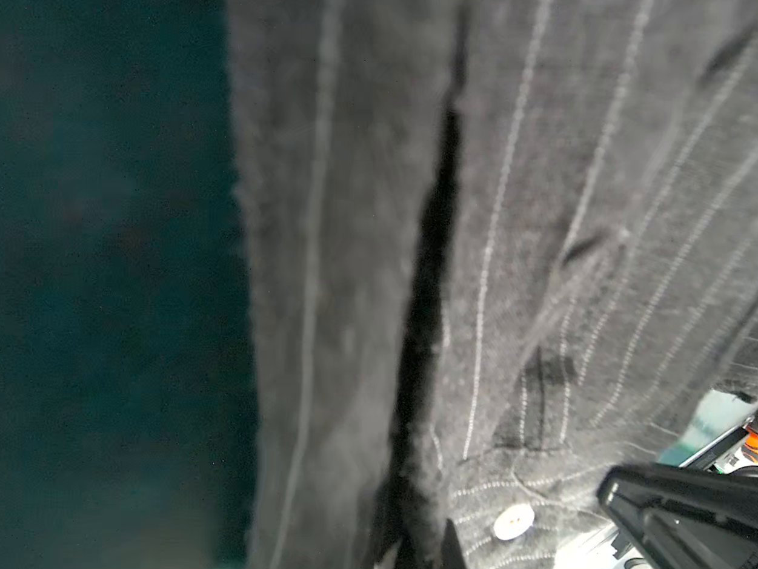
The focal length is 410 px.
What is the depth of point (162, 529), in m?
0.07
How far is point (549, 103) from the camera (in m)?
0.06
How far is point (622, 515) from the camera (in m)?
0.15
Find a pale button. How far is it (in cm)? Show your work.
Pixel: (513, 523)
Edges: (495, 538), (531, 507)
Size in the image = √((531 - 495)² + (538 - 507)²) = 48 px
True size ≈ 1.6 cm
Distance from the camera = focal length × true size / size in the image = 410 × 1.6 / 48 = 13.7 cm
